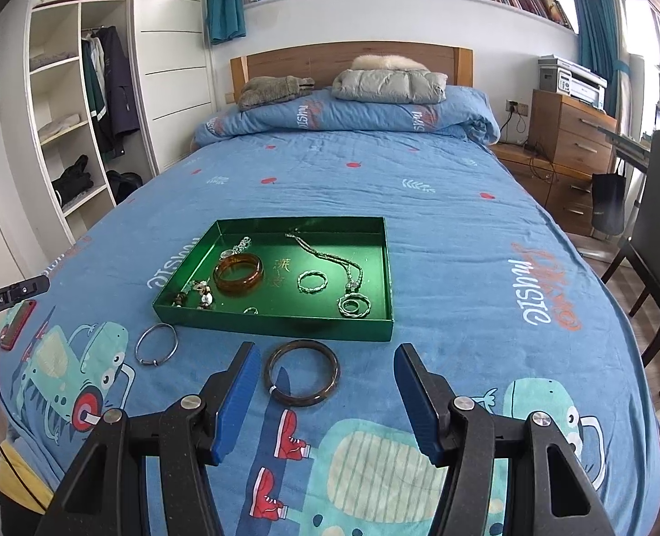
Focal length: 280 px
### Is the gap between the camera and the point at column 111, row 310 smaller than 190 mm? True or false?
false

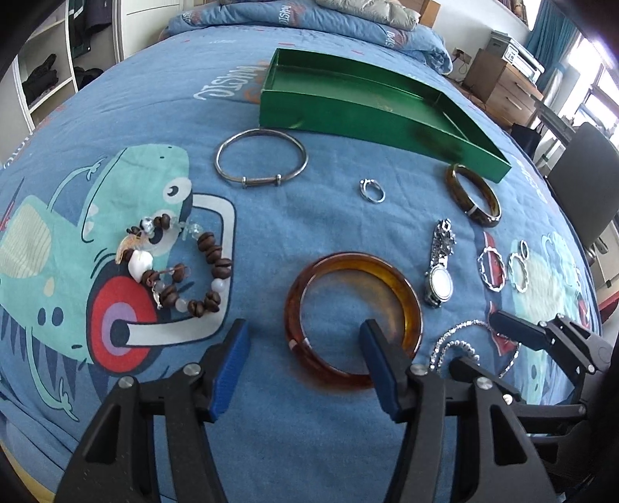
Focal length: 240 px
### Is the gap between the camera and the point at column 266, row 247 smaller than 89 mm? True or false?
false

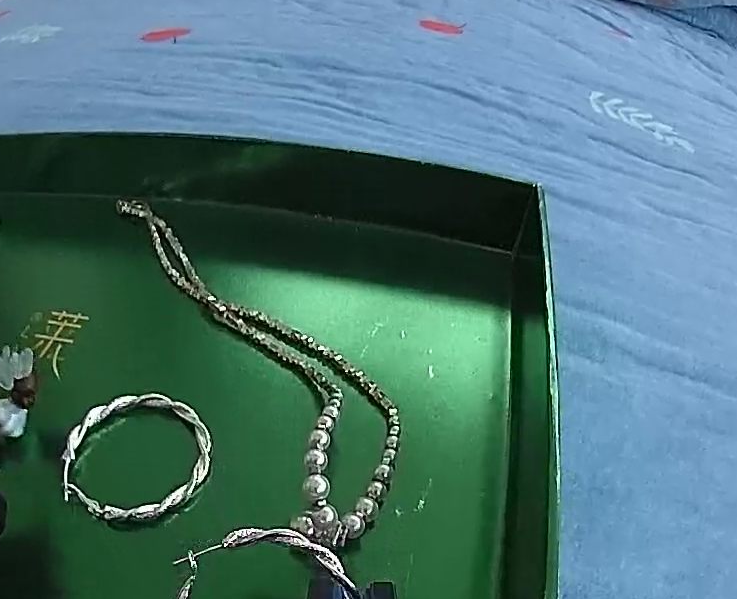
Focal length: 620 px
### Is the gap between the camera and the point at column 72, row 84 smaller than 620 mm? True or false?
true

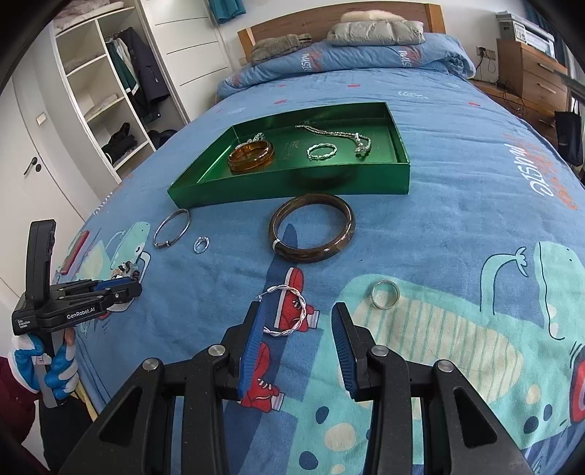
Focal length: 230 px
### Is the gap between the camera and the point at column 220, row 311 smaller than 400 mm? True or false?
true

